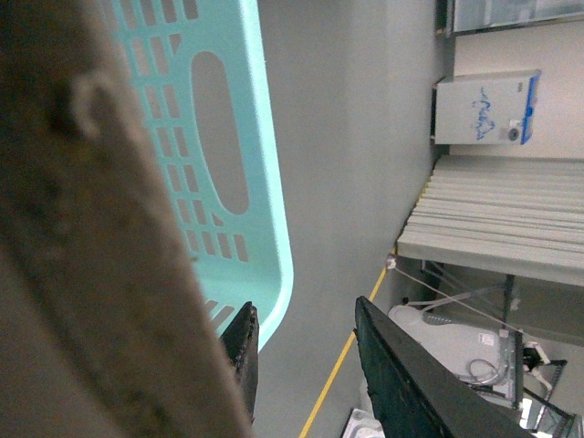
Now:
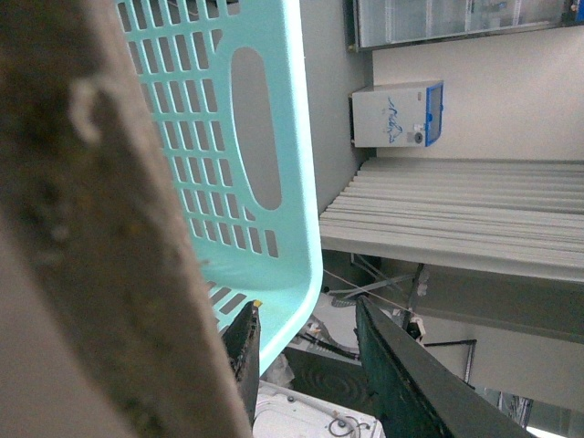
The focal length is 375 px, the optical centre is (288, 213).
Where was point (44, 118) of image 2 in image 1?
on the gripper
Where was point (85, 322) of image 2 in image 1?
on the gripper
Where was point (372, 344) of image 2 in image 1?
on the gripper
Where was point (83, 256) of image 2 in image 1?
on the gripper
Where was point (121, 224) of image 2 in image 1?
on the gripper
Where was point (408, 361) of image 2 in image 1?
on the gripper
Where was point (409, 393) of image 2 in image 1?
on the gripper
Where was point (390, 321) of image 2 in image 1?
on the gripper
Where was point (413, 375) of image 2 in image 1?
on the gripper
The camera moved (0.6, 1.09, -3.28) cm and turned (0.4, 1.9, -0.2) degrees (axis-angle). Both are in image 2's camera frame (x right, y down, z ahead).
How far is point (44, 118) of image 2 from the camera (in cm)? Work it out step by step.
Same point in image 1: it moves with the camera, so can't triangulate
Depth by eye ≈ 4.6 cm
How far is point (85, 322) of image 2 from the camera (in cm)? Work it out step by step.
Same point in image 1: it moves with the camera, so can't triangulate
Depth by eye ≈ 4.9 cm
